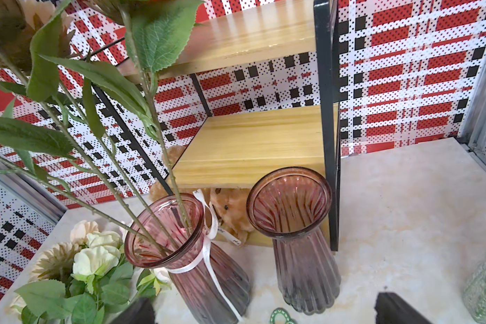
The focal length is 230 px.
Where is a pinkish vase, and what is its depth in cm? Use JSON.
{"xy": [290, 196], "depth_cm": 30.4}
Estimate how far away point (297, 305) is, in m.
0.357
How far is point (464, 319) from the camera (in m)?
0.326
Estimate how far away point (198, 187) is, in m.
0.394
